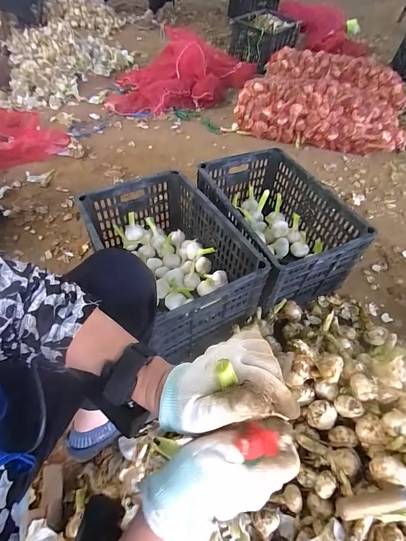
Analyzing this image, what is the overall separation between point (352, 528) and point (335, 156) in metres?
1.348

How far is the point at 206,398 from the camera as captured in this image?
0.790ft

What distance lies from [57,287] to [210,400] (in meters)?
0.202

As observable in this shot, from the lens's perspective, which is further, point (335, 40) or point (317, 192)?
point (335, 40)

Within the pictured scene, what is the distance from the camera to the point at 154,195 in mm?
882

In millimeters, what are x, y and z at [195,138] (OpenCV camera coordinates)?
(-38, -649, 1452)

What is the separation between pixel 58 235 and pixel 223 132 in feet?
3.090

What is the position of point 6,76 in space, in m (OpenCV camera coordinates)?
(-1.008, -0.998, 1.520)

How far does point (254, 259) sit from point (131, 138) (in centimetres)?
106.5

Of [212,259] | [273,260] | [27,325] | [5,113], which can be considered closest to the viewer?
[27,325]

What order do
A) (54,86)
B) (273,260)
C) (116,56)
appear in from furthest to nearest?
(116,56), (54,86), (273,260)

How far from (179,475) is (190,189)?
708 millimetres

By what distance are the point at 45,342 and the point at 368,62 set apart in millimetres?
1872

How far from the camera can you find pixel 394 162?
1344mm

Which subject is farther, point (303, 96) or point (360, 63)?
point (360, 63)

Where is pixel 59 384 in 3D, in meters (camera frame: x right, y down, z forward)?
(-0.161, 0.129, 0.333)

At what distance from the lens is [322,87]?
1302 mm

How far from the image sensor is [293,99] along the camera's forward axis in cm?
127.7

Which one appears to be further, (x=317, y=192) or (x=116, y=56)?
(x=116, y=56)

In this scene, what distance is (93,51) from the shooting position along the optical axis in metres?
1.806

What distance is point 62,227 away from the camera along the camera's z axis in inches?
39.95

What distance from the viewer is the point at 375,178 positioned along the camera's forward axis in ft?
4.172

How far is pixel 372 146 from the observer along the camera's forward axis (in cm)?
130.1
